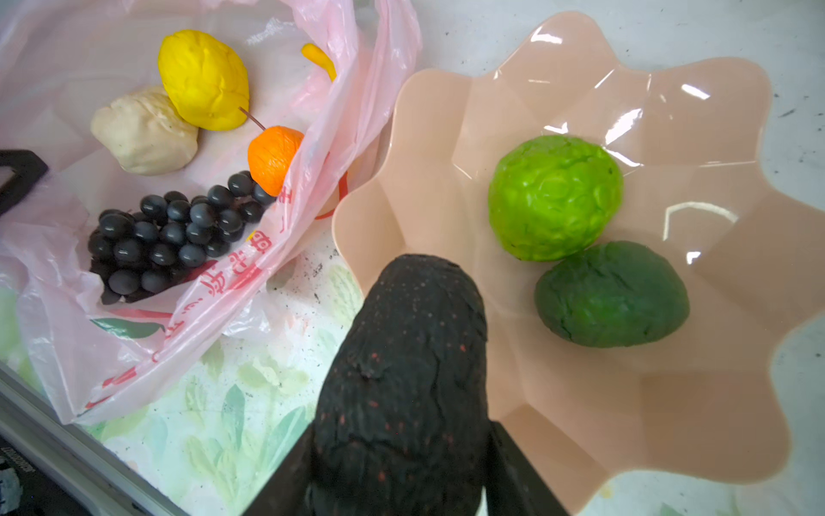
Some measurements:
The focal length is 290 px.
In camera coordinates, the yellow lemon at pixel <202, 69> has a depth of 9.6 in.
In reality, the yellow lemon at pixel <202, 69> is 2.7 in wide.
